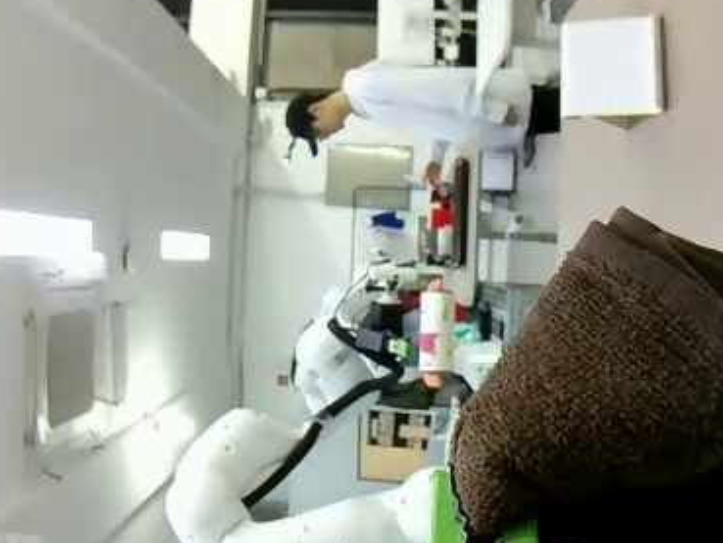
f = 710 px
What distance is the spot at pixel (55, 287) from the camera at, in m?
2.964 m
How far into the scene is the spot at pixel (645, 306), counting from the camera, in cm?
11.5 cm
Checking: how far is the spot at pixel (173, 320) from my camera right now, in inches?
180.3 in
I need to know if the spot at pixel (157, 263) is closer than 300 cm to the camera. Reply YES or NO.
NO
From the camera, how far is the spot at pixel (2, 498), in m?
2.468 m
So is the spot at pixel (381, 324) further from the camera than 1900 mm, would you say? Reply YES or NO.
NO
